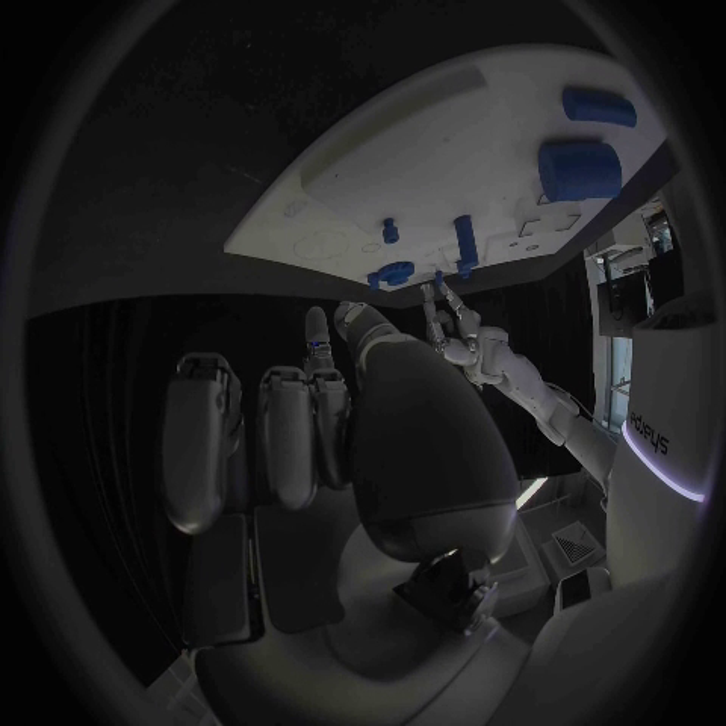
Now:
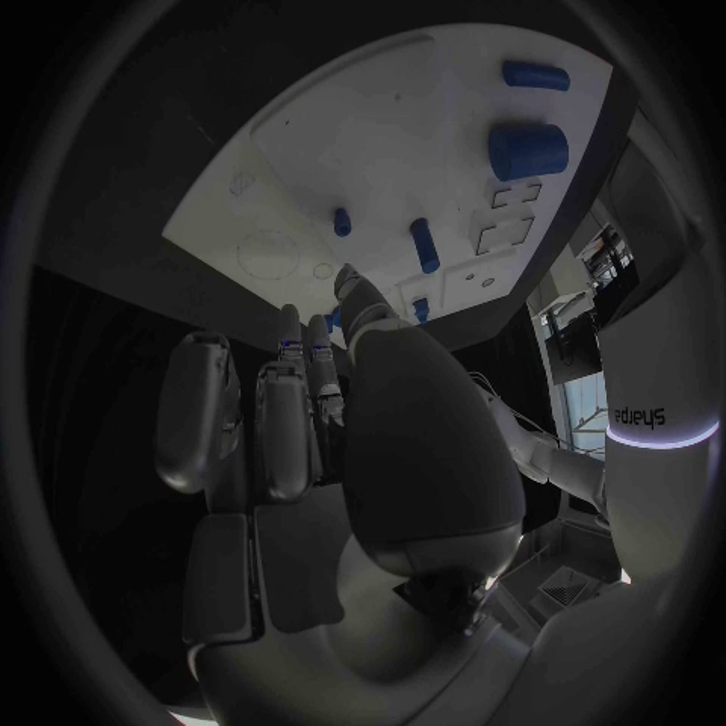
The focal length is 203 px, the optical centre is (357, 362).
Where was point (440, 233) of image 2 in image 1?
[484, 215]
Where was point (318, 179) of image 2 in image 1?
[367, 204]
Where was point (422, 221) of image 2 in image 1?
[466, 217]
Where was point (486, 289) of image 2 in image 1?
[530, 251]
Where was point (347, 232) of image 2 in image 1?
[395, 241]
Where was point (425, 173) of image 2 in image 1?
[470, 186]
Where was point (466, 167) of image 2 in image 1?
[513, 170]
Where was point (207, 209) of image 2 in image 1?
[263, 229]
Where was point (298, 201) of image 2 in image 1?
[349, 220]
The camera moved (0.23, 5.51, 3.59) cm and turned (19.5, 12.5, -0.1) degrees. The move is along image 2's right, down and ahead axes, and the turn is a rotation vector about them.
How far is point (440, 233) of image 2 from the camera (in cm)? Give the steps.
Same point in image 1: (484, 215)
Lens distortion: too large to triangulate
Depth ~ 19.3 cm
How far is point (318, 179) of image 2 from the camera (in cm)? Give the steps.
Same point in image 1: (367, 204)
Lens distortion: too large to triangulate
Depth ~ 11.2 cm
